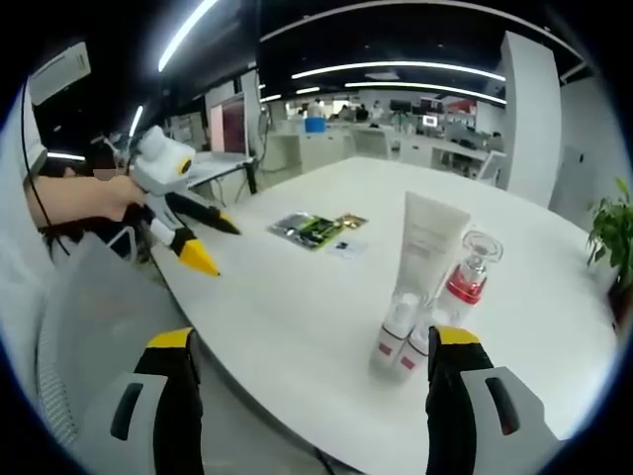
### Which is closer to where the photo was taken from, pixel (331,230) or the tall white tube at (430,242)?
tall white tube at (430,242)

### What depth does the camera see pixel (446,261) at, in centimeters?
15.4

### Next: depth of pixel (446,193) minus depth of pixel (371,255). Answer in centimeters.
26.4

### Would you say pixel (251,307) is behind pixel (259,351), depth-wise, from the camera's view? Yes or no?
Yes.

### the depth at pixel (382,71), in centimeters?
346.9

### Pixel (446,193) and the tall white tube at (430,242): distance, in centimeters?
66.7

